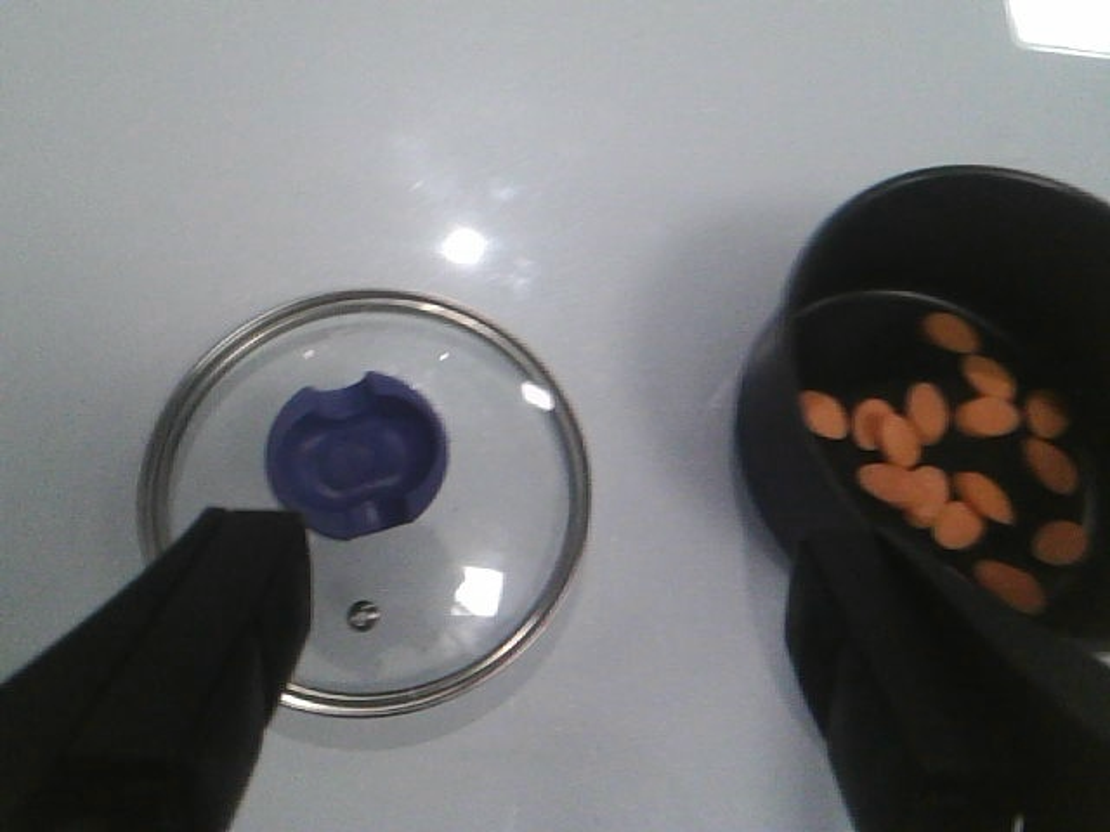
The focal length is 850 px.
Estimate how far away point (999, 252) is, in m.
0.345
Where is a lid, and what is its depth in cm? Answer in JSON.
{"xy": [384, 415], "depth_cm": 29.8}
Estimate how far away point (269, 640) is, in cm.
8.8
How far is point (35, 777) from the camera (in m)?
0.063
